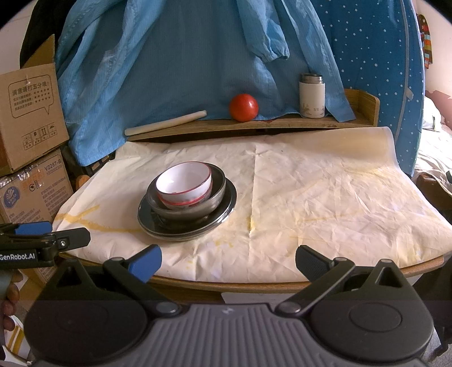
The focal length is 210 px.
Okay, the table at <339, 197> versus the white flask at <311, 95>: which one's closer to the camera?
The table

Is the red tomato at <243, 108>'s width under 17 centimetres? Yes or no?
Yes

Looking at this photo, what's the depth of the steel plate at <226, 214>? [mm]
301 millimetres

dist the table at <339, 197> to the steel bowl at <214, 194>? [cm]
21.4 centimetres

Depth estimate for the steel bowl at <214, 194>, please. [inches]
12.1 inches

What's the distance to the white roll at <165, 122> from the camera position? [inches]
20.5 inches

